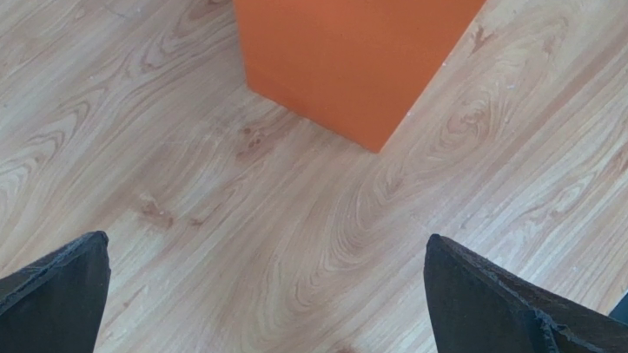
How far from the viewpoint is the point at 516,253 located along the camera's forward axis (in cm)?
42.3

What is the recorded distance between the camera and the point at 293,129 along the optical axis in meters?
0.43

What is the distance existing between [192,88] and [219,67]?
2.7 cm

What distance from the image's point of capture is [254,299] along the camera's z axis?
0.40 meters

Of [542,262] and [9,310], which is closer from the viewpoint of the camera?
[9,310]

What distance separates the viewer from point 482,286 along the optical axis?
112mm

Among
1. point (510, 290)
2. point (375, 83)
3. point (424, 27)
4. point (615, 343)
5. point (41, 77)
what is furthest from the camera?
point (41, 77)

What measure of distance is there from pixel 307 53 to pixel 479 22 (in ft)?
0.67

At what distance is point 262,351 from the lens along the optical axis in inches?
15.58

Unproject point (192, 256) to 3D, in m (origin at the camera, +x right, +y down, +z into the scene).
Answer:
(-0.089, 0.058, 0.405)

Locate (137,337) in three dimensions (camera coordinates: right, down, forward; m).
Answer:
(-0.126, 0.115, 0.391)

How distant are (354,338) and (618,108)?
26.8 centimetres

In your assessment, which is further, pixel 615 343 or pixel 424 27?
pixel 424 27

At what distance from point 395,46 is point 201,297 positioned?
0.765 feet

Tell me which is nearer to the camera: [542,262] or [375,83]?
[375,83]

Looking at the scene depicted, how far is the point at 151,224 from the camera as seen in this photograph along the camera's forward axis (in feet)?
1.34

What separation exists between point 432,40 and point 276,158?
20.2 cm

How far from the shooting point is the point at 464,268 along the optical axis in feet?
0.40

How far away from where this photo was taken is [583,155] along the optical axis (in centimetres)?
44.1

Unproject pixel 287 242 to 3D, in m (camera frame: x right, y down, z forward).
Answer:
(-0.020, 0.048, 0.412)

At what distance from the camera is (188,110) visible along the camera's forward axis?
0.42m

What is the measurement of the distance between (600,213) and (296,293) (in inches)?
9.17

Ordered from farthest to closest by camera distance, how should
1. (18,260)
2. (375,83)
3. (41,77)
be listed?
(41,77), (18,260), (375,83)
